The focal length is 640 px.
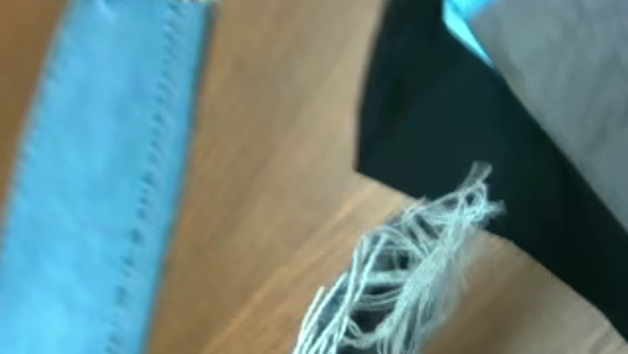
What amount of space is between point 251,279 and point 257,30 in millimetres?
170

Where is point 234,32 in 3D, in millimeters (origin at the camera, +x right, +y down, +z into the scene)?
(-55, -97, 443)

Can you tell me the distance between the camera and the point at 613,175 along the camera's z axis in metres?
0.339

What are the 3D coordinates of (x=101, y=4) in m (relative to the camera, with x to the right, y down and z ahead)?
(-0.160, -0.129, 0.486)

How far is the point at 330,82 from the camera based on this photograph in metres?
0.418

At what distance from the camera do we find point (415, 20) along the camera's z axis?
387 millimetres

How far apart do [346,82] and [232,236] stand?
0.134m

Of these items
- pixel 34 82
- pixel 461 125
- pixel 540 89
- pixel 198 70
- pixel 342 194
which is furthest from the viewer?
pixel 34 82

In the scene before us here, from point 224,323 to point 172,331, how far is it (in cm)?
4.6

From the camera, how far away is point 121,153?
0.485 meters

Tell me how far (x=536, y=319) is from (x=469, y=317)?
0.126 ft

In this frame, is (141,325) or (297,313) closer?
(297,313)

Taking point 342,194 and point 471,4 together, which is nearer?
point 471,4

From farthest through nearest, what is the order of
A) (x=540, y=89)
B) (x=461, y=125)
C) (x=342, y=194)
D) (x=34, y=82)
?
1. (x=34, y=82)
2. (x=342, y=194)
3. (x=461, y=125)
4. (x=540, y=89)

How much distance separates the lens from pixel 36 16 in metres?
0.511

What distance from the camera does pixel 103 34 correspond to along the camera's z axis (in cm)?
48.6

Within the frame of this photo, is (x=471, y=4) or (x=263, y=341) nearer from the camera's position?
(x=471, y=4)

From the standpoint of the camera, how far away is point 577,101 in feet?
1.102

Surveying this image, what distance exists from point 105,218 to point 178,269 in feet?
0.251

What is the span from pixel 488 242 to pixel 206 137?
0.672ft

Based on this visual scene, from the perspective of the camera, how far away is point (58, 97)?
0.507 metres

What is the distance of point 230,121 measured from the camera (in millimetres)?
447

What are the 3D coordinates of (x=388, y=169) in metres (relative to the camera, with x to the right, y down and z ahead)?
(0.045, -0.004, 0.403)
